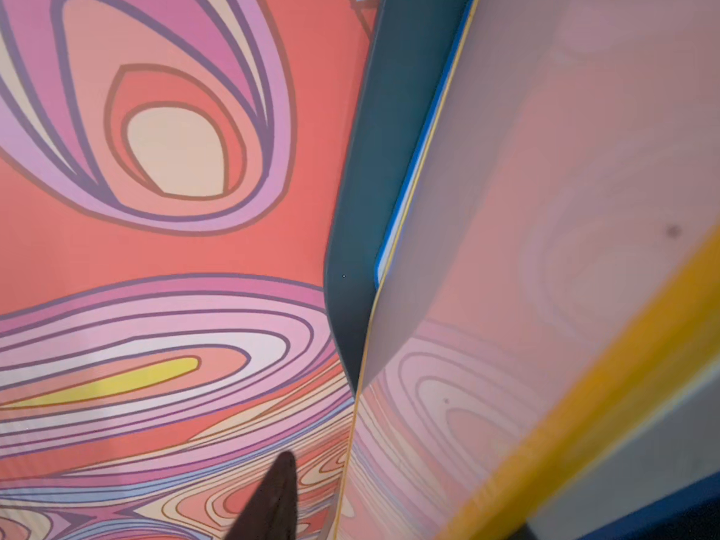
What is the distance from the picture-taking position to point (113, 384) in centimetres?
35.7

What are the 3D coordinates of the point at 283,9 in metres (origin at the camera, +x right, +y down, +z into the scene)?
(-0.041, -0.130, 0.212)

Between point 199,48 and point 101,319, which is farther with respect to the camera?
point 101,319

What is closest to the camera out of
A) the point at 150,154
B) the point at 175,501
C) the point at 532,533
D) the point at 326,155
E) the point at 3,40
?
the point at 532,533

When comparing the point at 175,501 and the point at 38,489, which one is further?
the point at 175,501

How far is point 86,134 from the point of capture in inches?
8.75

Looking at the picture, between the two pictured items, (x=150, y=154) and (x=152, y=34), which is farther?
(x=150, y=154)

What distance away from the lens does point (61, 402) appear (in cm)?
35.0

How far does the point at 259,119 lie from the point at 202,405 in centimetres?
28.6

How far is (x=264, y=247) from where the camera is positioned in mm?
315

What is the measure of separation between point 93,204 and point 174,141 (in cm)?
6.1

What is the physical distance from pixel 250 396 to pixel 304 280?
0.507 feet

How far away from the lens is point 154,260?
0.29 meters

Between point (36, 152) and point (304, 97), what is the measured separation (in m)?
0.14

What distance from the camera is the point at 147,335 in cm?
33.4

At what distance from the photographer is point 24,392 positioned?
1.083 feet

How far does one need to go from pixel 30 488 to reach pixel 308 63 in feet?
1.45

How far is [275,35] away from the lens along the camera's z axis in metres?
0.22

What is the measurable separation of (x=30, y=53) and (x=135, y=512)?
488 mm

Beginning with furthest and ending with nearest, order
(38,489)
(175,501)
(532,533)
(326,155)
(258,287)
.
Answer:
(175,501) → (38,489) → (258,287) → (326,155) → (532,533)

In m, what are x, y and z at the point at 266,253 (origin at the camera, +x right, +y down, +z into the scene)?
(-0.072, -0.013, 0.319)

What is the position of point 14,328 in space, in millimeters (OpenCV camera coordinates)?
(-229, 35, 288)

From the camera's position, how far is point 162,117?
0.751 feet
